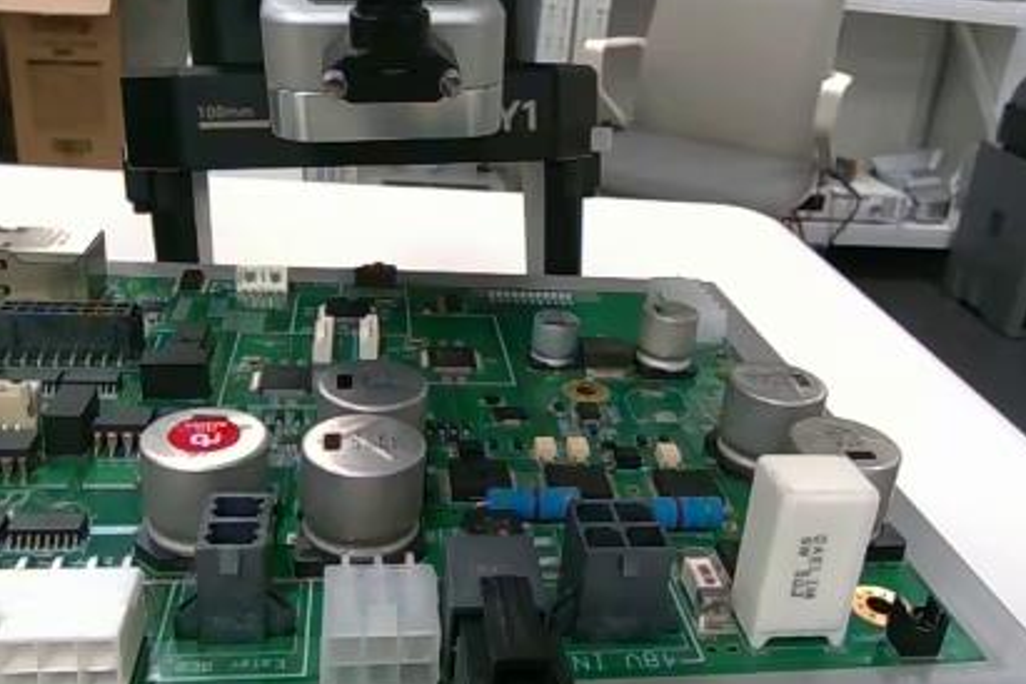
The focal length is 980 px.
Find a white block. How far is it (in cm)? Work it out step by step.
Position in the image: (805, 545)
Edge pixels: (789, 636), (822, 457)
Apparent size = √((822 − 789)² + (636 − 457)²) = 182 px
Real size ≈ 2.4 cm
Distance from the camera = focal length × real size / apparent size = 980 × 2.4 / 182 = 12.9 cm
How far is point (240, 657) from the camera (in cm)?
11.9
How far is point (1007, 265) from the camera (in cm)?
273.6
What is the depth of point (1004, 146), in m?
2.773
